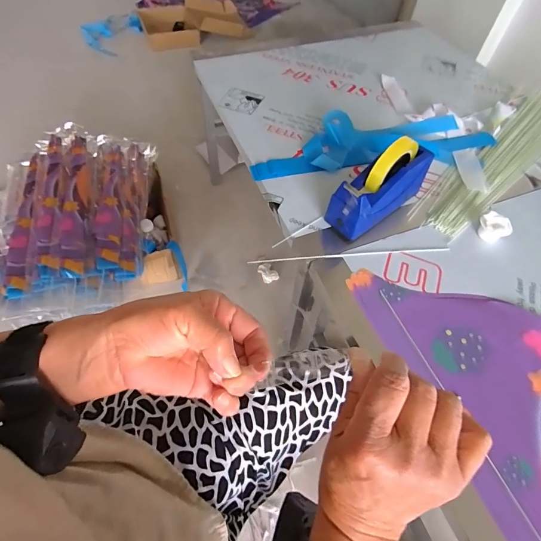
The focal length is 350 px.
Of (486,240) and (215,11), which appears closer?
(486,240)

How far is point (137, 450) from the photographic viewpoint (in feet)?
1.04

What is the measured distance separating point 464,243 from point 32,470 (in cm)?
66.7

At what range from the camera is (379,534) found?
218 mm

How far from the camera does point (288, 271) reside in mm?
1103

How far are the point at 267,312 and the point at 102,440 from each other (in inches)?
31.28

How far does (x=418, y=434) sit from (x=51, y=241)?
808mm

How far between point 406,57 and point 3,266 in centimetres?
118.7

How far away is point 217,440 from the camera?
370mm

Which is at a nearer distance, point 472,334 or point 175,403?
point 175,403

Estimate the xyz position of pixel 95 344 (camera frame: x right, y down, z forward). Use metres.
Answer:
(-0.115, 0.049, 0.228)

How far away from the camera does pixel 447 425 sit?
20.9cm

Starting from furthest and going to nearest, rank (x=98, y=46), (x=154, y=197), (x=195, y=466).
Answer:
(x=98, y=46)
(x=154, y=197)
(x=195, y=466)

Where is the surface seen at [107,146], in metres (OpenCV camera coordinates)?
(-0.484, -0.368, 1.035)

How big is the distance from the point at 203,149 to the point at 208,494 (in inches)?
51.20

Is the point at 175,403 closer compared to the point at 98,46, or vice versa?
the point at 175,403

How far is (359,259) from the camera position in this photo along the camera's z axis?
596 millimetres

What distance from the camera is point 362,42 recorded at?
1.05 m

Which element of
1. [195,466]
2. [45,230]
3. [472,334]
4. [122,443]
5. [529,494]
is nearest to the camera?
[122,443]

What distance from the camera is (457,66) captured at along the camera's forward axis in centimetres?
98.2

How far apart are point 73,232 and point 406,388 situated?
0.81 metres

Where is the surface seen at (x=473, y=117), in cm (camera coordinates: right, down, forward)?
(49.3, -37.2, 84.7)

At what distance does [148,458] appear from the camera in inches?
12.58
